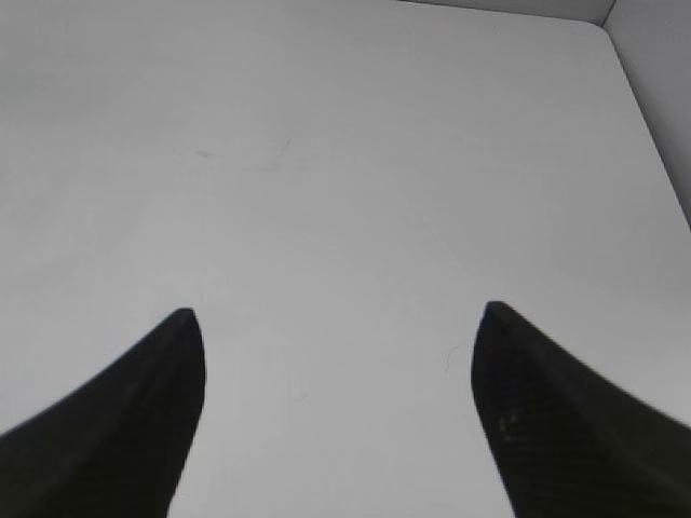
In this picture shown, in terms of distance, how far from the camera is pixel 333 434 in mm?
315

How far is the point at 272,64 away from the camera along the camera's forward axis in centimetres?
52.6

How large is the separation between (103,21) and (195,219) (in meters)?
0.290

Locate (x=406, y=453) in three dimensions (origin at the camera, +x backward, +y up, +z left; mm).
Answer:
(-312, -126, -34)

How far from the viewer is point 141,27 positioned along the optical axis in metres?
0.548

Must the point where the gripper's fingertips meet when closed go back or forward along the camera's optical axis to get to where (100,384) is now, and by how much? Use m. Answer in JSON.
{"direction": "back", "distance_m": 0.035}

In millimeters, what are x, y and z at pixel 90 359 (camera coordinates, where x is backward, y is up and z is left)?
(-333, -75, 161)

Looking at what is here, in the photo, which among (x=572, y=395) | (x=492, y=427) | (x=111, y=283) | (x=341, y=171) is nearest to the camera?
(x=572, y=395)

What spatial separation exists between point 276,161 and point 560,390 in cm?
38.6

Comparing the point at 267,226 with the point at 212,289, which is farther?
the point at 267,226

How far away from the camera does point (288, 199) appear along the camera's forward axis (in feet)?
1.389

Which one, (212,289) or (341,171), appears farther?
(341,171)

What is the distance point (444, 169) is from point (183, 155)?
0.725ft

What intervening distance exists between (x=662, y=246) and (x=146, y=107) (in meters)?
0.449

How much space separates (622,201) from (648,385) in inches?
6.48

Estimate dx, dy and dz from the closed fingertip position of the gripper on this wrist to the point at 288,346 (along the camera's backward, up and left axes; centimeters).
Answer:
(-22.6, -4.5, 3.7)

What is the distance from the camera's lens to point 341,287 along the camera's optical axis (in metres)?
0.377

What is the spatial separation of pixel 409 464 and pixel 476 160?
10.46 inches

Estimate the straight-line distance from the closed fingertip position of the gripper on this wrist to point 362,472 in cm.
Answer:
21.2

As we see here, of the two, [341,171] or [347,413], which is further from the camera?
[341,171]

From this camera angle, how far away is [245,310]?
36.1 cm

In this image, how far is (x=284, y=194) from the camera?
1.398ft

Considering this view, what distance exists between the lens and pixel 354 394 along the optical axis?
0.331 metres

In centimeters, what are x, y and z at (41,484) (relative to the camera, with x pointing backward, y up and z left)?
(-6.0, -2.8, 3.5)

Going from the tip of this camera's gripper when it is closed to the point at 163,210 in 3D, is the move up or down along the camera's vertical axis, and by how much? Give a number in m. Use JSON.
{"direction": "up", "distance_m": 0.047}

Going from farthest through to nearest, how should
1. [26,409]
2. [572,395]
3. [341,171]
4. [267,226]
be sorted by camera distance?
1. [341,171]
2. [267,226]
3. [26,409]
4. [572,395]

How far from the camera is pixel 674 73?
49.1cm
